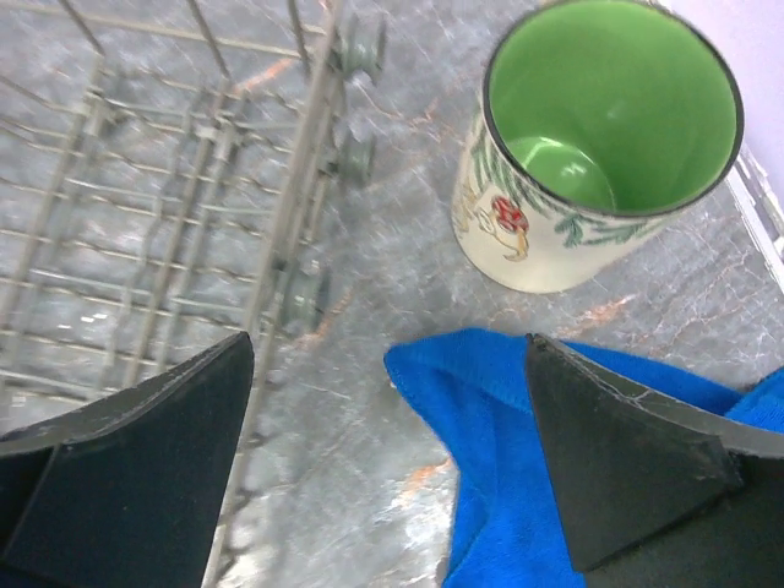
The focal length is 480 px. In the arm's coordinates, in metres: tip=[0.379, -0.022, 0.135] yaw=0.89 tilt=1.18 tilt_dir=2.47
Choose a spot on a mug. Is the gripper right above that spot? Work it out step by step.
Mug: pixel (608, 123)
Spot straight below the gripper: (390, 389)
Offset right in the image ≈ 0.112 m
Offset up in the image ≈ 0.130 m
Image right, in the arm's axes = (cos(yaw), sin(yaw)) = (cos(0.89), sin(0.89)) = (0.629, 0.777)
Image up, in the arm's axes = (-sin(yaw), cos(yaw)) = (-0.777, 0.629)
Move = offset right × image right + offset up × image up = 0.112 × (0.629, 0.777) + 0.130 × (-0.777, 0.629) = (-0.031, 0.169) m
Target = tip + move = (0.379, -0.022) + (-0.031, 0.169) = (0.348, 0.147) m
Distance to move = √((-0.031)² + 0.169²) = 0.172 m
Lined up (within 0.02 m)? 0.172 ≥ 0.02, so no
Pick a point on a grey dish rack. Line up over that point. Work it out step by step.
Grey dish rack: pixel (167, 180)
Spot straight below the gripper: (390, 389)
Offset right in the image ≈ -0.139 m
Offset up in the image ≈ 0.127 m
Image right, in the arm's axes = (cos(yaw), sin(yaw)) = (cos(0.89), sin(0.89)) = (0.629, 0.777)
Image up, in the arm's axes = (-sin(yaw), cos(yaw)) = (-0.777, 0.629)
Move = offset right × image right + offset up × image up = -0.139 × (0.629, 0.777) + 0.127 × (-0.777, 0.629) = (-0.186, -0.028) m
Target = tip + move = (0.379, -0.022) + (-0.186, -0.028) = (0.193, -0.050) m
Distance to move = √((-0.186)² + (-0.028)²) = 0.188 m
Lined up already (within 0.02 m)? 0.188 ≥ 0.02, so no
